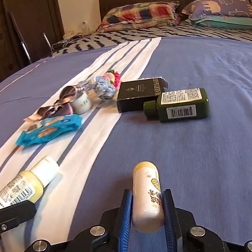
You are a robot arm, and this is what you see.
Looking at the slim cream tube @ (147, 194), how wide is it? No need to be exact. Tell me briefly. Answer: The slim cream tube @ (147, 194): about 2 centimetres.
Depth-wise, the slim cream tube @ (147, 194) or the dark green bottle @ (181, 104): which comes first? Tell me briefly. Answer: The nearer one is the slim cream tube.
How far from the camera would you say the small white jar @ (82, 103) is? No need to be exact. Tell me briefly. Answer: Approximately 28 centimetres.
